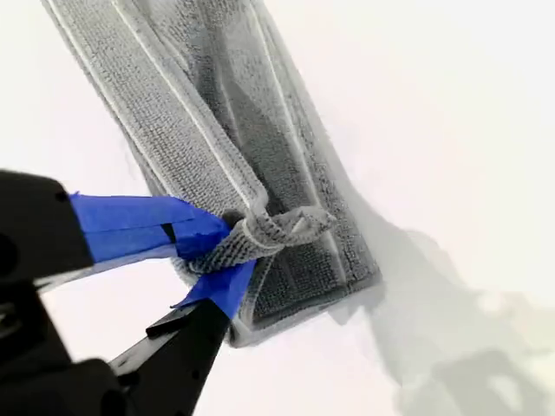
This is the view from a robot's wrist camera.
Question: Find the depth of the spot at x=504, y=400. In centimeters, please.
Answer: approx. 16.4 centimeters

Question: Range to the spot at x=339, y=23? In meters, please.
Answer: approx. 0.178 meters

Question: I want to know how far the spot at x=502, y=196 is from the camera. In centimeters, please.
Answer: approx. 15.0 centimeters

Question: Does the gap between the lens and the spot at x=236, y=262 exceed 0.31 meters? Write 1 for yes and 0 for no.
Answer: 0

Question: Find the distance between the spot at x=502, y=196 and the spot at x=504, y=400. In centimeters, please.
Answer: approx. 8.7 centimeters

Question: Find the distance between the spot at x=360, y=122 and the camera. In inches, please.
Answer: approx. 7.1 inches

